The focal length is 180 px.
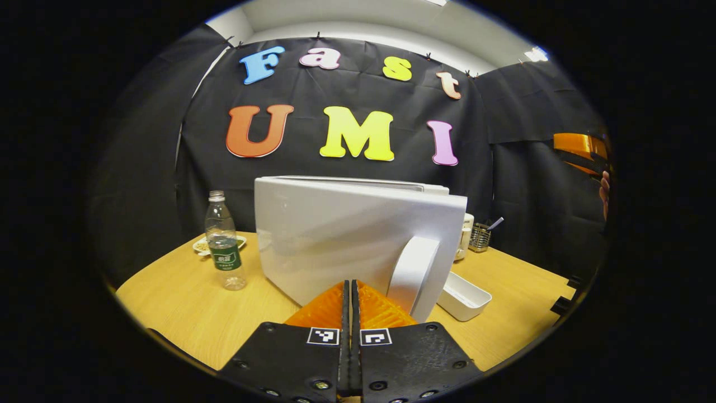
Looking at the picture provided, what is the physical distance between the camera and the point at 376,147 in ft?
2.551

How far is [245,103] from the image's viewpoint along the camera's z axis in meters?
0.584

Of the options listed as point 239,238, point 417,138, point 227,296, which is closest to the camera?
point 227,296

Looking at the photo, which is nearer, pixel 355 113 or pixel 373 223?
pixel 373 223

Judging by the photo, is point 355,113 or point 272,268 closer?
point 272,268

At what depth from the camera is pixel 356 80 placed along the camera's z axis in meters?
0.712

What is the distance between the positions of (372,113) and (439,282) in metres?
0.848

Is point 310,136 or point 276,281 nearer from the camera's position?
point 276,281

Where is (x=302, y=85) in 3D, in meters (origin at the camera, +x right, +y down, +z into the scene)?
(-0.257, -0.646, 0.658)

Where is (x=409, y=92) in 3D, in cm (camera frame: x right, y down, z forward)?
(29.9, -70.2, 78.3)

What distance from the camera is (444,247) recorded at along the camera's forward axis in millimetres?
122

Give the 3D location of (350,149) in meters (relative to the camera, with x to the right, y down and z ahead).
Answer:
(-0.025, -0.271, 0.757)

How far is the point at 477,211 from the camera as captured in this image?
0.873 metres

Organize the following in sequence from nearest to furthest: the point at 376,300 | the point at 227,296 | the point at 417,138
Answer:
1. the point at 376,300
2. the point at 227,296
3. the point at 417,138

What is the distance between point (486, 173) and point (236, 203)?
1.327 m

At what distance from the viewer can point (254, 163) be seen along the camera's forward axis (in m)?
0.638

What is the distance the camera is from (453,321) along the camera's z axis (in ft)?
0.691

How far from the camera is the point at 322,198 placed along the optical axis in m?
0.179

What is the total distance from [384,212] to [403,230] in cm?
2.3

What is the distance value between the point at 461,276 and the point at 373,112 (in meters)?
0.831

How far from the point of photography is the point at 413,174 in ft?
2.636

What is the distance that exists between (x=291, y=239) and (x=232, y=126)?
0.724 meters

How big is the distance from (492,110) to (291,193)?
128.9 cm
